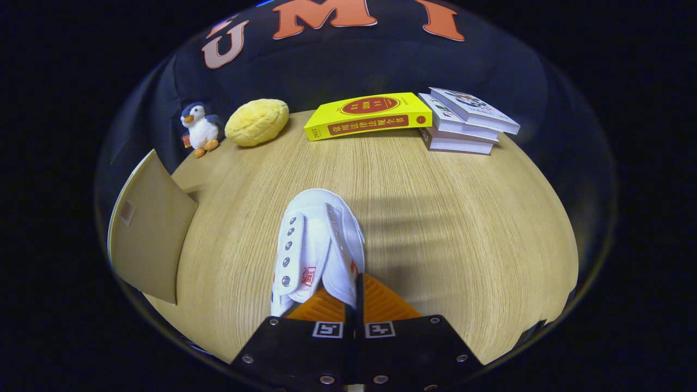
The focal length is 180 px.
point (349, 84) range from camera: 0.455 meters
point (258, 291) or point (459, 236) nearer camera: point (258, 291)
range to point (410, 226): 0.211 meters
